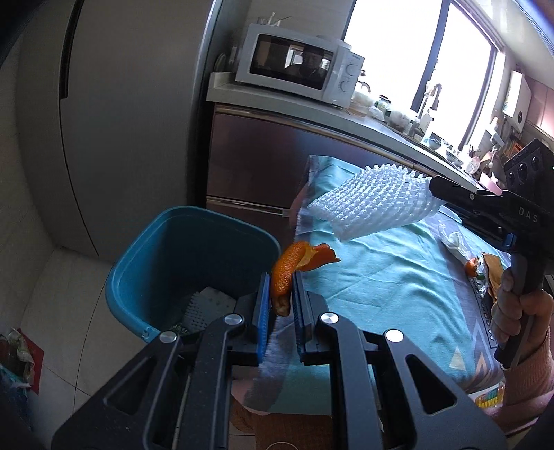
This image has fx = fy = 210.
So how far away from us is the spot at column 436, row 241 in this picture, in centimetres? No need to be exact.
32
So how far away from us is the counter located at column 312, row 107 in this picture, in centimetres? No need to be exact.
54
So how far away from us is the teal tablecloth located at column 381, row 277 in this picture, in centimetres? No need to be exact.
22
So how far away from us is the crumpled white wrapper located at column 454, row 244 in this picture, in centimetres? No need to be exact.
30
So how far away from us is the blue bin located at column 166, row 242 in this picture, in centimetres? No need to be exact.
28
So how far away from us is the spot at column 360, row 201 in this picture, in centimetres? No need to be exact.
17
